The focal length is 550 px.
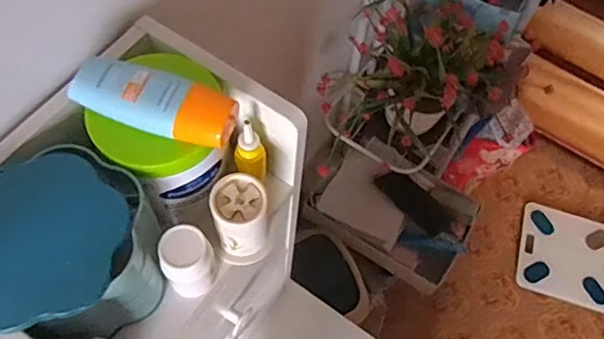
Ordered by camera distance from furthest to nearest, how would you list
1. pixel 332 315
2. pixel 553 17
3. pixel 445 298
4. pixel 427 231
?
pixel 445 298 > pixel 553 17 > pixel 427 231 > pixel 332 315

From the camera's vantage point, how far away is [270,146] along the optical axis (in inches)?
16.68

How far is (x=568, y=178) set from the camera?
1709 millimetres

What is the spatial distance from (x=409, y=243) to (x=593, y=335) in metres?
0.73

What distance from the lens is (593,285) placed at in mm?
1566

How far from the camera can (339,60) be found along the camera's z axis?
88.0cm

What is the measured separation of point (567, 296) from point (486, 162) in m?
0.49

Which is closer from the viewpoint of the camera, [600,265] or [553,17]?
[553,17]

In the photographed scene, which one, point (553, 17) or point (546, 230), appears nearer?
point (553, 17)

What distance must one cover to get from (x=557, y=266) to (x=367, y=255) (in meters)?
0.70

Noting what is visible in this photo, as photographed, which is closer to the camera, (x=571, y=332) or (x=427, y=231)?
(x=427, y=231)

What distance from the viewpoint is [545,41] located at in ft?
4.73

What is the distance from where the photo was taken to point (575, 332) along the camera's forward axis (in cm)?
152.1

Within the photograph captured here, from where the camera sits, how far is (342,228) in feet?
3.79

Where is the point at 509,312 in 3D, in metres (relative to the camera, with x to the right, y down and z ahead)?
(0.572, 0.395, 1.525)

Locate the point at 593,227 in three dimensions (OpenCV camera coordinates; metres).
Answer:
(0.866, 0.172, 1.635)

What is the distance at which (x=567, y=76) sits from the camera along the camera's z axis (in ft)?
4.85

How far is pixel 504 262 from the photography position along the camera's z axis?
1.58 metres

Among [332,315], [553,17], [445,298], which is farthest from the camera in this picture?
[445,298]

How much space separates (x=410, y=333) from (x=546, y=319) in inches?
15.83

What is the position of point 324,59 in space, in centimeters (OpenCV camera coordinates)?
(3.5, -17.2, 86.1)

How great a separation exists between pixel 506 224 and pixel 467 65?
99.5cm

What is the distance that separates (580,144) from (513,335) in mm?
617
